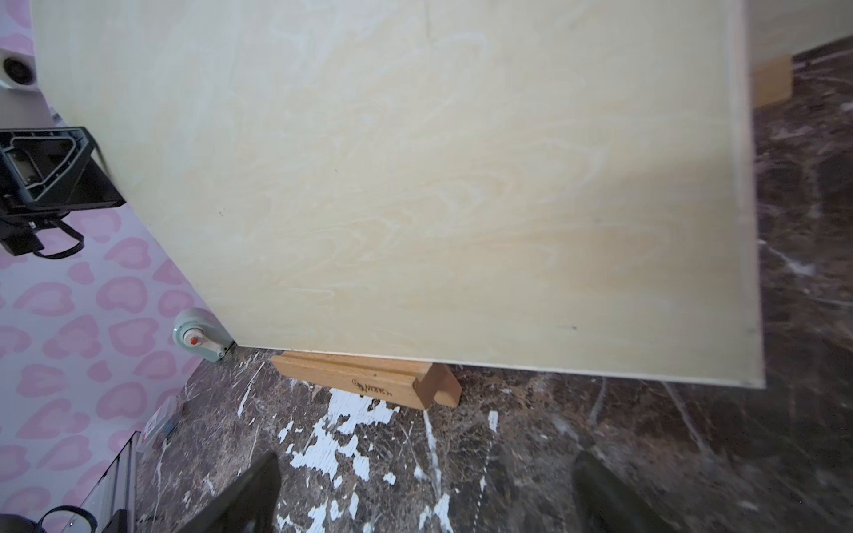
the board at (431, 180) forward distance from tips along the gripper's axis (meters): 0.055
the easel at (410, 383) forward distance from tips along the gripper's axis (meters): 0.060
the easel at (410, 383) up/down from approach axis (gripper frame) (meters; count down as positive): 0.041
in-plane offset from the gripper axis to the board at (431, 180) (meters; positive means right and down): (-0.002, -0.064)
